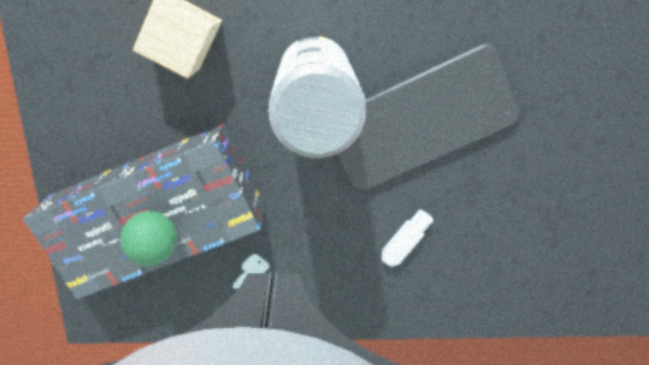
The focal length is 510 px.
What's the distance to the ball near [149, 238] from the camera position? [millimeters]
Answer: 356 millimeters
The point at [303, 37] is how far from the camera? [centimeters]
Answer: 38.6 centimeters
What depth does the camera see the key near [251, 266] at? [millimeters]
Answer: 458 millimeters
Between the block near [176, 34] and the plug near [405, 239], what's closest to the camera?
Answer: the block
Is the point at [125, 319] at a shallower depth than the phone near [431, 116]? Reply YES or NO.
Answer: NO
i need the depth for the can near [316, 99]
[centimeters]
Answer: 26.9 centimeters
